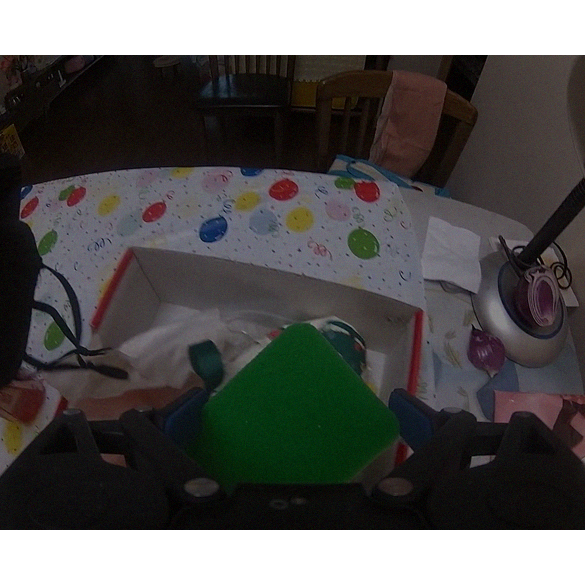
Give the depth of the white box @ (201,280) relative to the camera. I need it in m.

That's 0.314 m.

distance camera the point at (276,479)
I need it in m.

Estimated at 0.110 m.

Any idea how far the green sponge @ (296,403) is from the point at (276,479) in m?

0.031 m

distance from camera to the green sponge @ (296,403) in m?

0.119 m from the camera.

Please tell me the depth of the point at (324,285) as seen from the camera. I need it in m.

About 0.277 m from the camera.

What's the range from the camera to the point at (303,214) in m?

0.454 m from the camera.

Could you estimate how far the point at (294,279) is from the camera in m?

0.282 m.

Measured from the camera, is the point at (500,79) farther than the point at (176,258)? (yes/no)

Yes

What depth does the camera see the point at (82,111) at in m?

2.088 m.

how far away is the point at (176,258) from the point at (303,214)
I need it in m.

It comes to 0.217 m.

